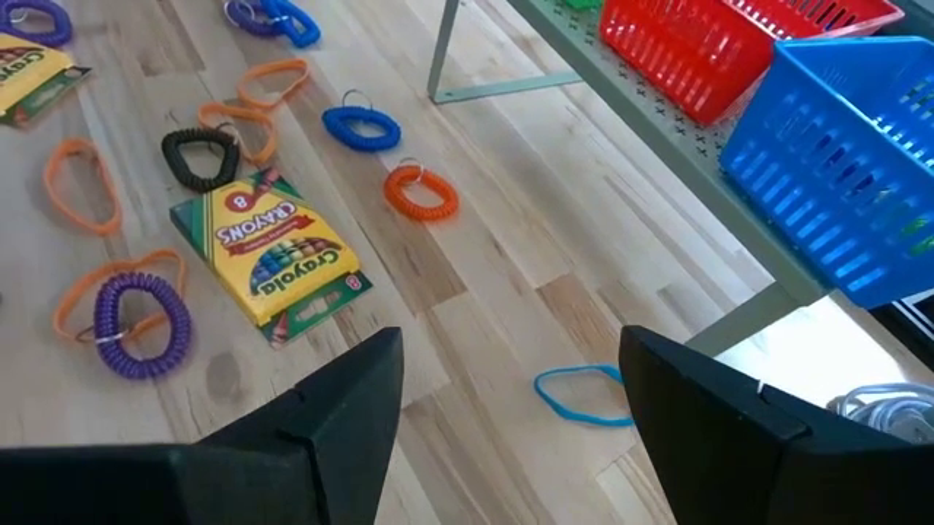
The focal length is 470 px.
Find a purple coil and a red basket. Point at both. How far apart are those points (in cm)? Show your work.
Purple coil: pixel (137, 369), depth ≈ 23.7 cm
Red basket: pixel (695, 43), depth ≈ 23.5 cm
Difference in the image plane ≈ 32.9 cm
Depth difference = 23.7 - 23.5 = 0.2 cm
Distance = √(difference in the image plane² + depth difference²) = √(32.9² + 0.2²) = 32.9 cm
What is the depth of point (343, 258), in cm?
30.4
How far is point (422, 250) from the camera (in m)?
0.336
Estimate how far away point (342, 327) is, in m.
0.287
